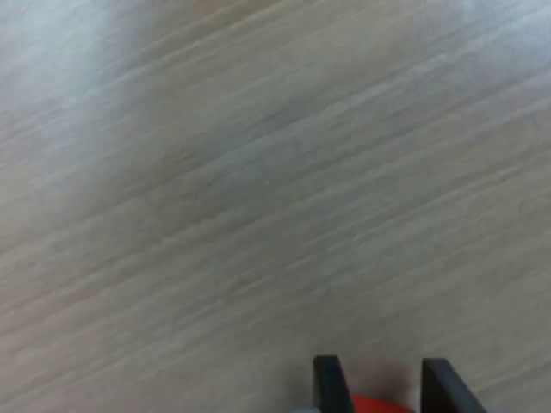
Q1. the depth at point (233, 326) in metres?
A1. around 0.174 m

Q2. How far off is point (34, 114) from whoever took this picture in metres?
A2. around 0.172 m

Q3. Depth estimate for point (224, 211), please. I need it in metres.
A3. around 0.172 m

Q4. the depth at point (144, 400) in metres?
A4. around 0.177 m

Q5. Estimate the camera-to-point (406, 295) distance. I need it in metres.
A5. around 0.172 m

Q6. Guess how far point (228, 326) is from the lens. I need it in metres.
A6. around 0.175 m

